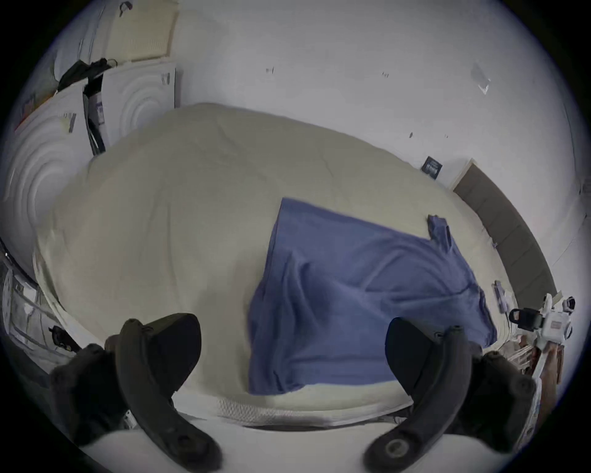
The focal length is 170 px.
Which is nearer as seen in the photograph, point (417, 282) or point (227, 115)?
point (417, 282)

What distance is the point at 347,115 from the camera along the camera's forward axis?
86.9 centimetres

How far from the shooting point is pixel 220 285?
0.686 feet

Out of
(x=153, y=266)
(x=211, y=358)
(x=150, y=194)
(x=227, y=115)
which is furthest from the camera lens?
(x=227, y=115)

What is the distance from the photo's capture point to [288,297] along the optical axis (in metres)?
0.224

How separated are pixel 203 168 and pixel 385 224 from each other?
44.6 cm

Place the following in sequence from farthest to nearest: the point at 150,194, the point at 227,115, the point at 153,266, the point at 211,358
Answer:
the point at 227,115
the point at 150,194
the point at 153,266
the point at 211,358

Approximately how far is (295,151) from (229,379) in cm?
56.8

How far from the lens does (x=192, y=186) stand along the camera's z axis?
30.4cm

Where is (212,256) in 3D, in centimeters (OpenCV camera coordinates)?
(-11.9, 2.8, 23.0)

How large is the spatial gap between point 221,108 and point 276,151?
0.660 metres

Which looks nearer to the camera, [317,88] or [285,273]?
[285,273]

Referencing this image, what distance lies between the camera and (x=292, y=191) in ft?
1.190

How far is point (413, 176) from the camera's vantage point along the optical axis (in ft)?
2.543

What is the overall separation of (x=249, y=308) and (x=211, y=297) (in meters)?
0.051

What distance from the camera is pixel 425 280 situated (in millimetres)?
306

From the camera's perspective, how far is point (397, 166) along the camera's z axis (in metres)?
0.787

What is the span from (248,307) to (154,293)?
0.430 ft

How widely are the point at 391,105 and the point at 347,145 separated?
516 mm

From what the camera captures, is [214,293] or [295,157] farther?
[295,157]

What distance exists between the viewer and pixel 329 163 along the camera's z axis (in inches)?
20.21

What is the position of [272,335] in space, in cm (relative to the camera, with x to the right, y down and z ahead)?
(-2.8, 11.9, 18.8)

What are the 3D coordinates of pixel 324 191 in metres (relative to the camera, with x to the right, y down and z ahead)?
(0.067, -0.108, 0.395)
